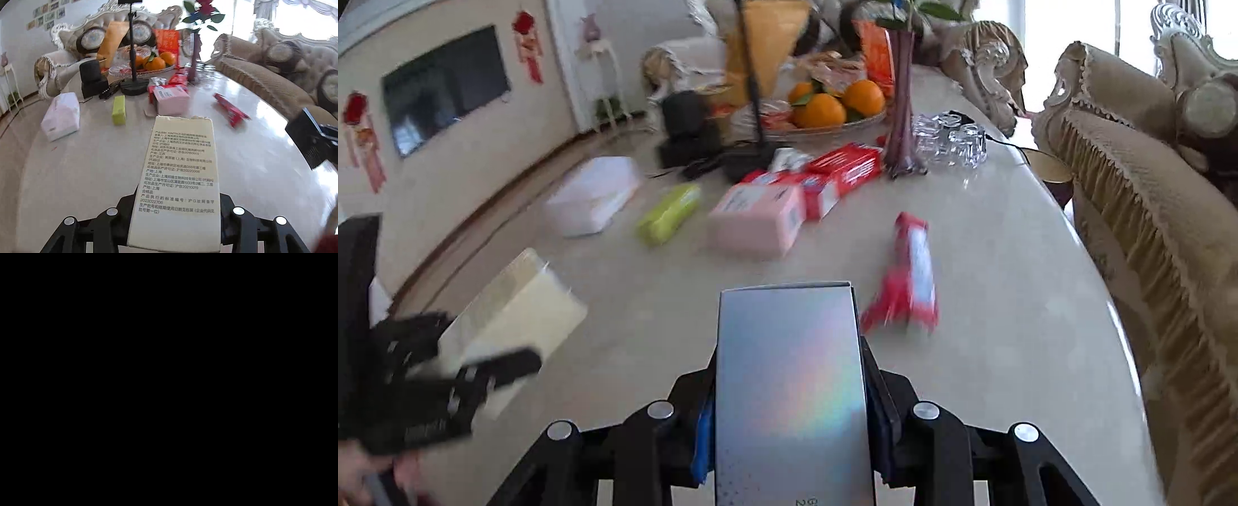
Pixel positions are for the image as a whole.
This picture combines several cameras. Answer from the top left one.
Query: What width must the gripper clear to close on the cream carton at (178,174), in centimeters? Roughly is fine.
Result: 4cm
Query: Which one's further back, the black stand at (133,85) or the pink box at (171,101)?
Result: The black stand
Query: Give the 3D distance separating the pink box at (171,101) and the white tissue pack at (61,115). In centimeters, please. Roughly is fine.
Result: 26cm
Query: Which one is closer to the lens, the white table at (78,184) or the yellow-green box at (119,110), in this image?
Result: The white table
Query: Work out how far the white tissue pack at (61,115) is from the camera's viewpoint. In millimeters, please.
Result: 259mm
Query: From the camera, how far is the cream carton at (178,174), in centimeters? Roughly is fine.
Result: 8cm
